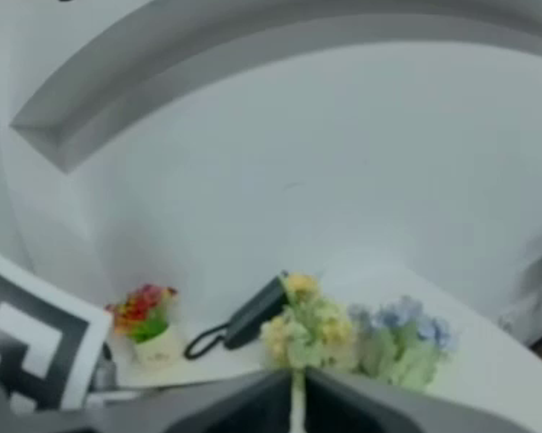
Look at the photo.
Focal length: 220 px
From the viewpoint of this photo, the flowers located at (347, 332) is 25.7 cm away.
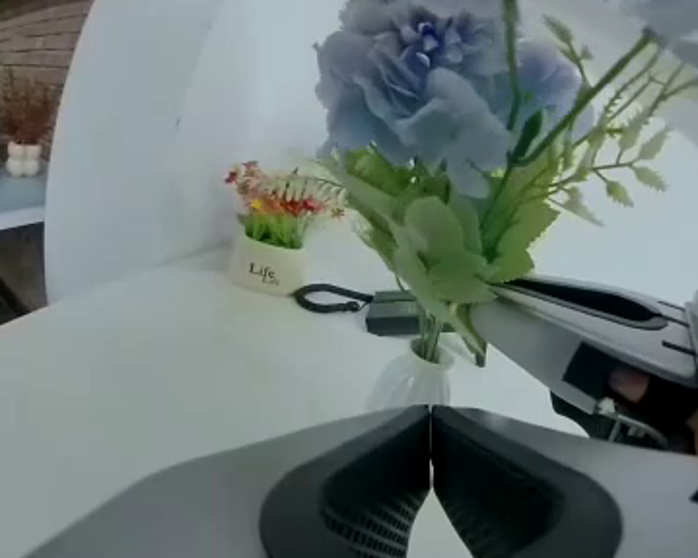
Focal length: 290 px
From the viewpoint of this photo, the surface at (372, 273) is 55.3 cm away.
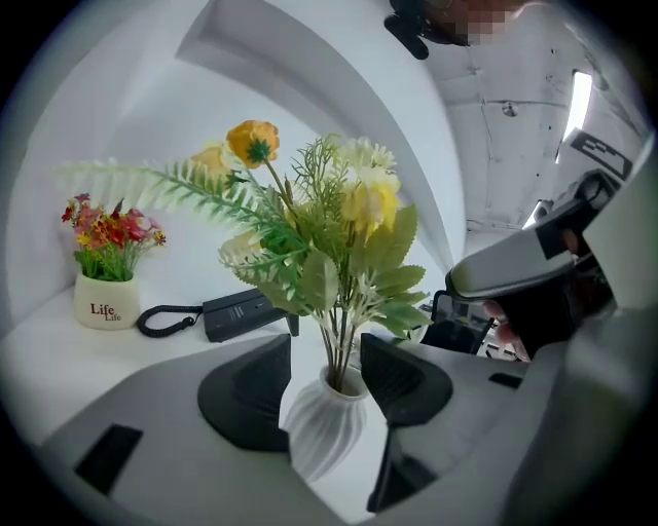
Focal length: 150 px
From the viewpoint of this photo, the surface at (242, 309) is 27.8 cm away.
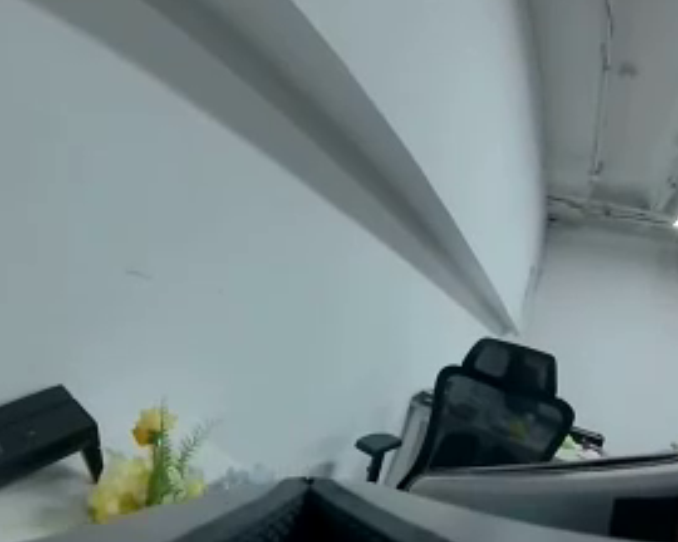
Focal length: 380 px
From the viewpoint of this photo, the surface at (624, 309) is 404.5 cm away.
